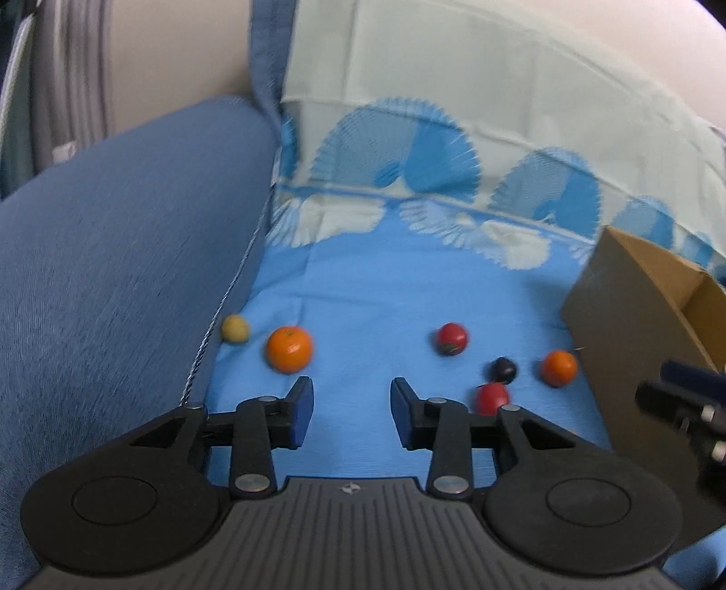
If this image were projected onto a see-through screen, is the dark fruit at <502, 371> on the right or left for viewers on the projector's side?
right
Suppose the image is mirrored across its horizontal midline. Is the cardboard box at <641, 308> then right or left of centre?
right
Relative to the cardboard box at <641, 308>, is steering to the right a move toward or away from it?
toward
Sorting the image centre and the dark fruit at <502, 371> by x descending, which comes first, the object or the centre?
the object
